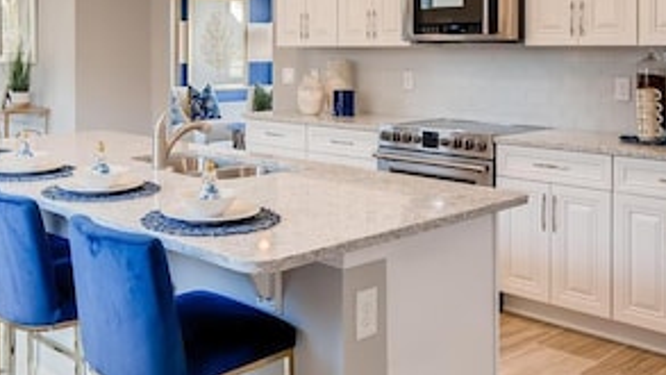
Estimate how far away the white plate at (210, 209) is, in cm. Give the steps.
Edges: (159, 212), (262, 208)
Actual span: about 26.1 cm
Span in the image = sqrt((262 - 159)^2 + (212 - 208)^2) = 103 px
Focal length: about 840 px
Distance from the camera = focal length * actual span / span in the image = 840 * 26.1 / 103 = 212.9 cm
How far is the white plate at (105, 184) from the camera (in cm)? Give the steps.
Edges: (56, 187), (145, 182)
Actual span: about 27.5 cm
Span in the image = sqrt((145 - 56)^2 + (187 - 182)^2) = 89 px
Distance from the camera = focal length * actual span / span in the image = 840 * 27.5 / 89 = 259.6 cm
